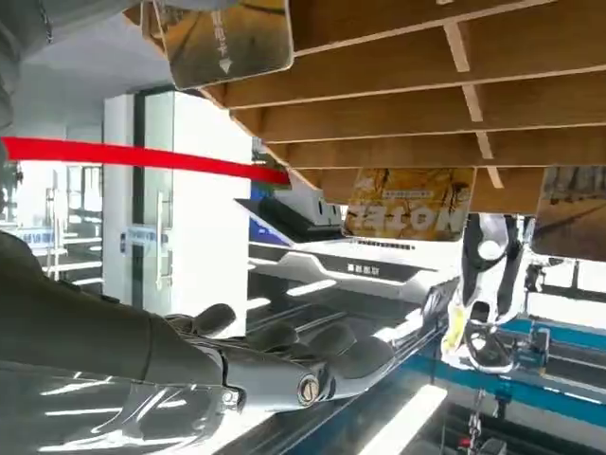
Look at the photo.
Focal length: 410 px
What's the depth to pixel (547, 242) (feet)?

0.5 feet

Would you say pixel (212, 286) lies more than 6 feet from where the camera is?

yes

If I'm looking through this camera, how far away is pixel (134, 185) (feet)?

12.1 feet

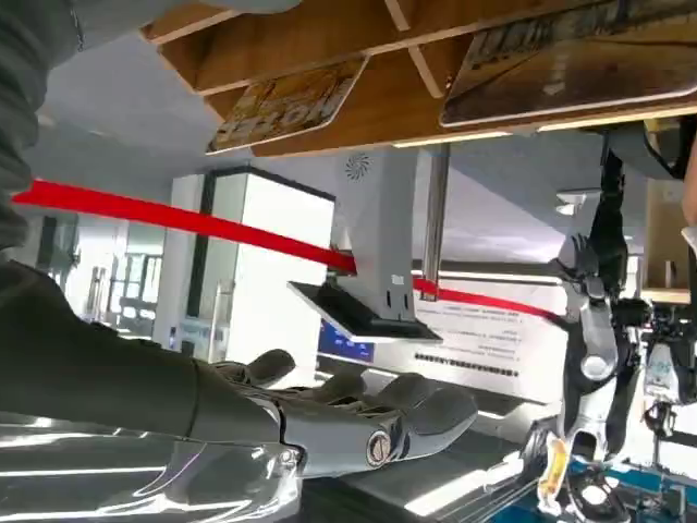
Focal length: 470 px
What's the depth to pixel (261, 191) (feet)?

11.8 feet

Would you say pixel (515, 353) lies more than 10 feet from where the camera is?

yes

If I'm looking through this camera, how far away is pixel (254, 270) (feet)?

11.6 feet

